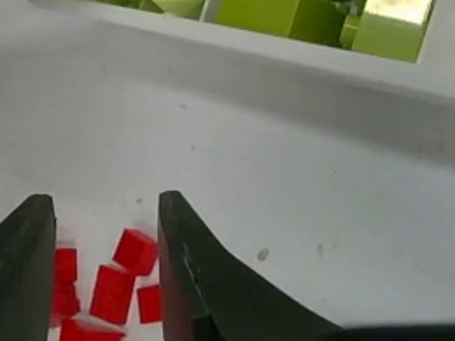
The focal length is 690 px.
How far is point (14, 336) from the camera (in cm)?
9.6
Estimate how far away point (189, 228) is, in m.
0.118
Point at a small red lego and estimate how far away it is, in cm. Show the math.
Location: (112, 298)
Edges: (107, 320), (118, 267)
Size in pixels = sqrt((118 - 107)^2 + (320 - 267)^2) = 54 px
Actual size ≈ 2.5 cm
Depth = focal length * actual size / size in pixels = 690 * 2.5 / 54 = 31.9 cm
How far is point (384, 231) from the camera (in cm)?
24.6
